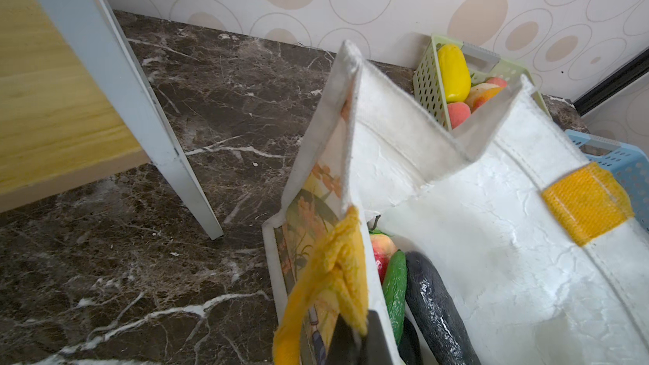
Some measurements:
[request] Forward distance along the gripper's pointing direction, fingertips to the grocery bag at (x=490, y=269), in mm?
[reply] 100 millimeters
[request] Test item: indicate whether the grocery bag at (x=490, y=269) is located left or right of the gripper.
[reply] right
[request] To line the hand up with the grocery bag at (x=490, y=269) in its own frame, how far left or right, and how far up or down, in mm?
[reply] right: 114 millimeters, down: 72 millimeters
